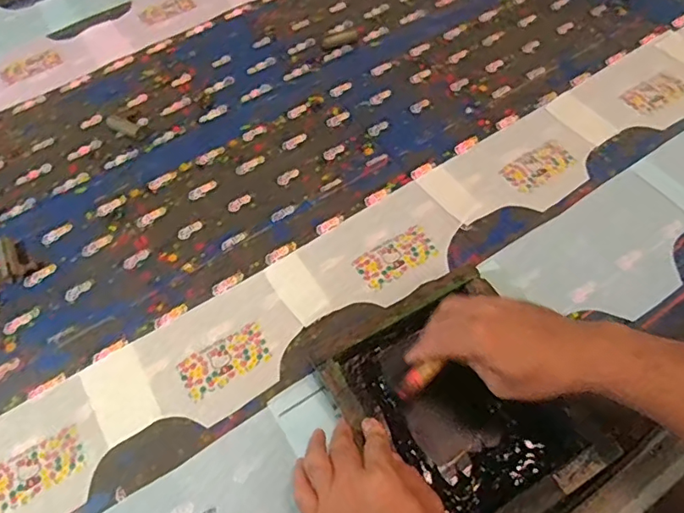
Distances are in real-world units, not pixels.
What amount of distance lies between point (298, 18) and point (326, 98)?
21.4 cm

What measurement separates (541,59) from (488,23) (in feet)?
0.402

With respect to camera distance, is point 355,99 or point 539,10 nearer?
point 355,99

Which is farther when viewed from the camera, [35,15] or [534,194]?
[35,15]

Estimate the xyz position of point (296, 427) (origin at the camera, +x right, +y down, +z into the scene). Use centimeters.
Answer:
(-4.8, 18.1, 55.0)

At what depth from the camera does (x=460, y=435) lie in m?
0.538

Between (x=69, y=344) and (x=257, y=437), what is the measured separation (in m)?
0.257

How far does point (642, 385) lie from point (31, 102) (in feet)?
3.048

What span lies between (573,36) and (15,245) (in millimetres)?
897

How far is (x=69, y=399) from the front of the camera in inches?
22.62

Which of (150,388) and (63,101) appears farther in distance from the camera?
(63,101)

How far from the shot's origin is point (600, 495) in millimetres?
484

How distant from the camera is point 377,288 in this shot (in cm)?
62.7

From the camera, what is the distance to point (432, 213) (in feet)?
2.230

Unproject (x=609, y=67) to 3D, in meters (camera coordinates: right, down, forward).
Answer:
(0.414, -0.292, 0.804)

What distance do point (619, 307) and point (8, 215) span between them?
31.51 inches

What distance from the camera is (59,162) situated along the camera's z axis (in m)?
0.771

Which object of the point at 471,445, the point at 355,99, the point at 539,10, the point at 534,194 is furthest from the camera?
the point at 539,10

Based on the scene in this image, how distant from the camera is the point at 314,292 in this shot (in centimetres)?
62.7

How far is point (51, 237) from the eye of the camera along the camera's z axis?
0.697 m

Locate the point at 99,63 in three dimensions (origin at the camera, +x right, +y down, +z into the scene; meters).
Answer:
(-0.412, -0.328, 0.884)

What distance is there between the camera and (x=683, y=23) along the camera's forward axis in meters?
0.866

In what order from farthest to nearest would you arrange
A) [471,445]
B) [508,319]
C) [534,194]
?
[534,194], [471,445], [508,319]
